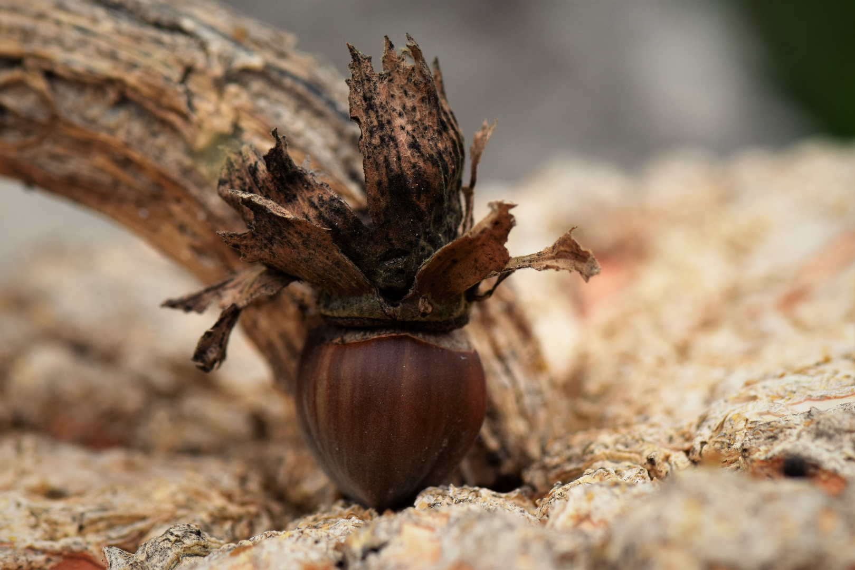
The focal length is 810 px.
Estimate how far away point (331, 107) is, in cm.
9.3
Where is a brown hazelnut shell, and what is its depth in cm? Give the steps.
Location: (388, 409)
Endpoints: (297, 416), (485, 401)
Size in pixels = √((485 - 297)² + (416 - 401)²) = 189 px
True size ≈ 1.7 cm
Depth = focal length · true size / size in pixels = 810 · 1.7 / 189 = 7.3 cm
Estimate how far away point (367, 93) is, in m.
0.072
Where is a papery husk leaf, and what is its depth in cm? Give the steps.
Location: (407, 161)
Endpoints: (387, 38), (405, 292)
Size in pixels = √((405 - 387)² + (292 - 38)²) = 255 px
True size ≈ 2.3 cm
Depth = focal length · true size / size in pixels = 810 · 2.3 / 255 = 7.3 cm
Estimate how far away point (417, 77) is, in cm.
7.2
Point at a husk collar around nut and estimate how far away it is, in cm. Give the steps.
Location: (383, 237)
Endpoints: (168, 302), (571, 230)
Size in pixels = √((571 - 168)² + (302 - 230)²) = 409 px
True size ≈ 3.7 cm
Depth = focal length · true size / size in pixels = 810 · 3.7 / 409 = 7.3 cm
